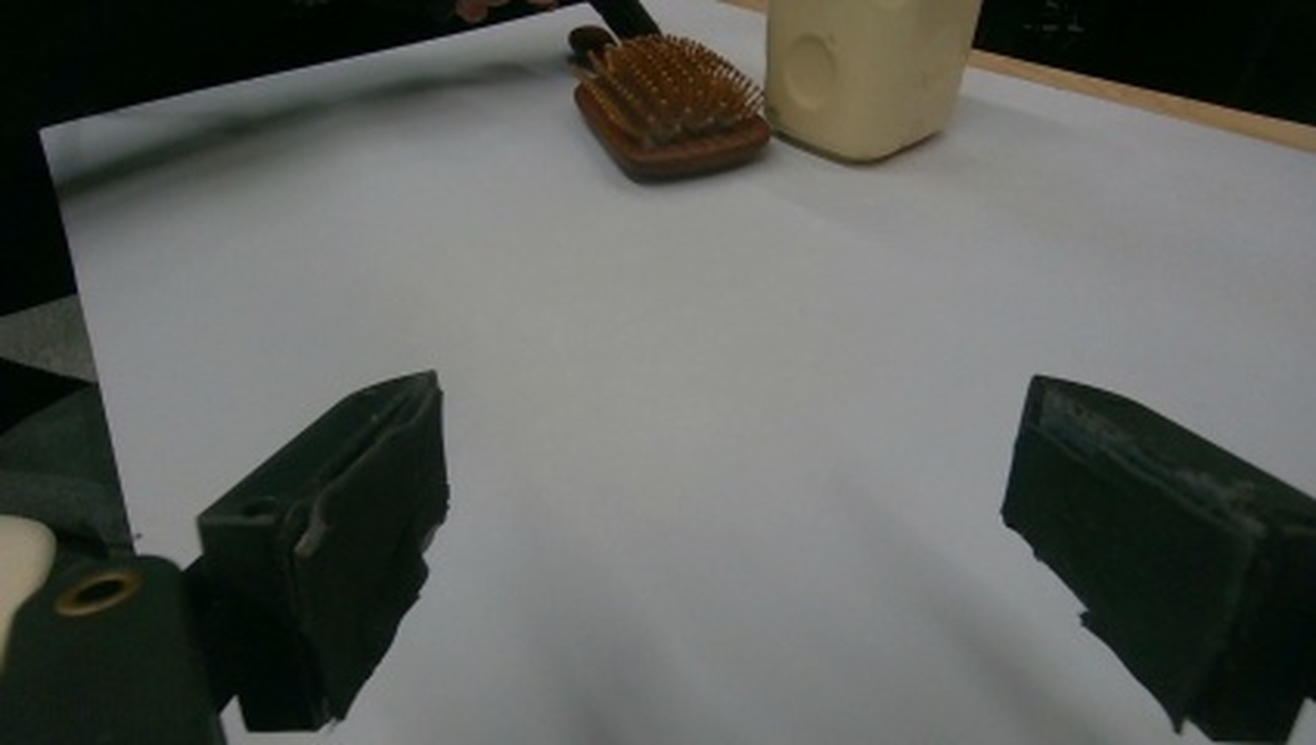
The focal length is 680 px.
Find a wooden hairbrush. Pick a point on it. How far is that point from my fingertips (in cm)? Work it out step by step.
Where the fingertips would meet: pixel (710, 411), depth ≈ 11.2 cm
Wooden hairbrush: pixel (668, 100), depth ≈ 33.8 cm
Ahead = object depth - fingertip depth = 33.8 - 11.2 = 22.6 cm
Right of the fingertips ≈ -0.3 cm
Down from the fingertips ≈ -14.2 cm
Distance = √(ahead² + right² + down²) = √(22.6² + (-0.3)² + (-14.2)²) = 26.7 cm
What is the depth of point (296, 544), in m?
0.061
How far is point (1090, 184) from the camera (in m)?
0.317
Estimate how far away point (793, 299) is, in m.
0.261
